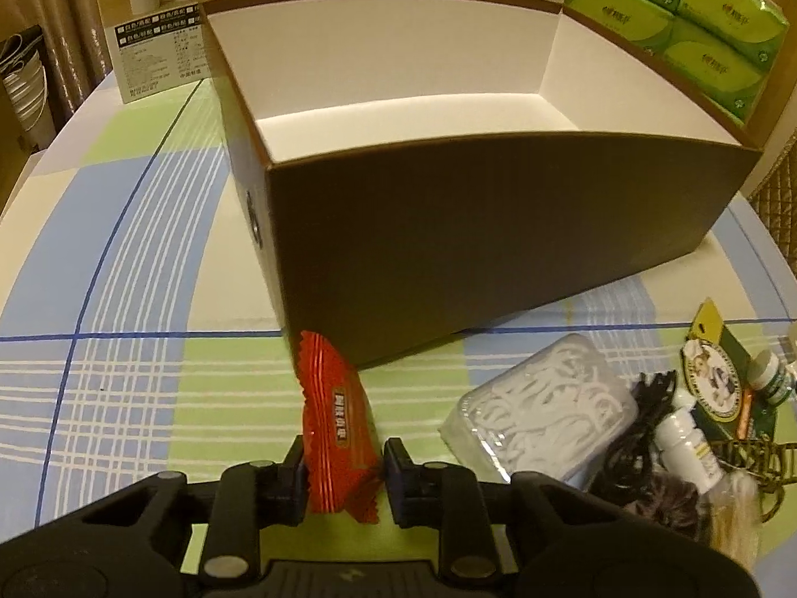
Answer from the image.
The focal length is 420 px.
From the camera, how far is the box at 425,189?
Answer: That's 11.6 cm.
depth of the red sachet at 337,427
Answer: The camera is 11.7 cm from the red sachet at 337,427.
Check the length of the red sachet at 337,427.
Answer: It's 4.8 cm long.
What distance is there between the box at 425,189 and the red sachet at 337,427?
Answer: Best guess: 7.3 cm.
